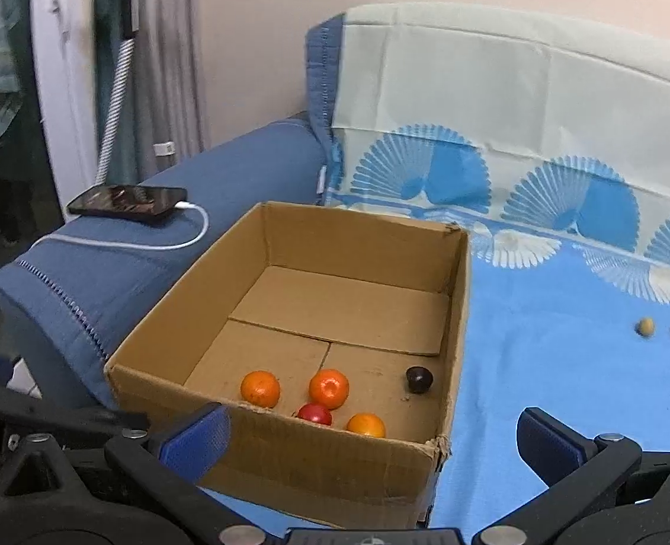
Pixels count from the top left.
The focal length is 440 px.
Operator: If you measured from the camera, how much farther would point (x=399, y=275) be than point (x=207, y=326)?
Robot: 0.097 metres
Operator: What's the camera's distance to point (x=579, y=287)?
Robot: 0.641 metres
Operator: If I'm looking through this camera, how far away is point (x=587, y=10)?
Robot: 0.695 metres
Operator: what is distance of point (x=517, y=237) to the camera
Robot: 0.764 metres
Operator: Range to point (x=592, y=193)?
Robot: 0.715 metres
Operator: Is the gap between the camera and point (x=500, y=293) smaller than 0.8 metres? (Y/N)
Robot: Y
